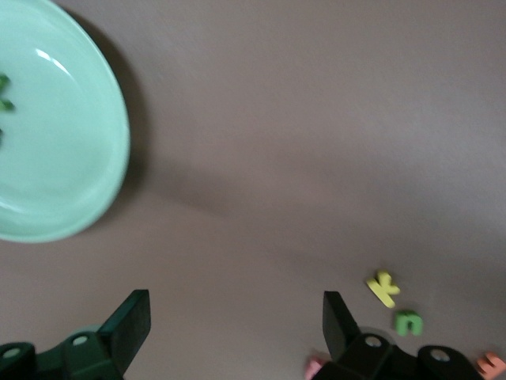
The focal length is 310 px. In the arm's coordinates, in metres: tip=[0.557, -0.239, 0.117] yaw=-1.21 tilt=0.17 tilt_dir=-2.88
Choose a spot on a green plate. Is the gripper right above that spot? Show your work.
Green plate: at (66, 136)
Spot straight below the gripper: (246, 227)
Error right in the picture ≈ -0.153 m
Error up in the picture ≈ 0.085 m
Picture right, in the arm's axes = (cos(yaw), sin(yaw)) = (cos(-1.21), sin(-1.21)) = (0.353, -0.936)
Picture up, in the arm's axes = (-sin(yaw), cos(yaw)) = (0.936, 0.353)
Move = error right · picture right + error up · picture up = -0.153 · (0.353, -0.936) + 0.085 · (0.936, 0.353) = (0.026, 0.173) m
Target = tip + move = (0.557, -0.239) + (0.026, 0.173) = (0.583, -0.066) m
Length of the move = √(0.026² + 0.173²) = 0.175 m
Lined up (within 0.02 m)? 0.175 ≥ 0.02, so no
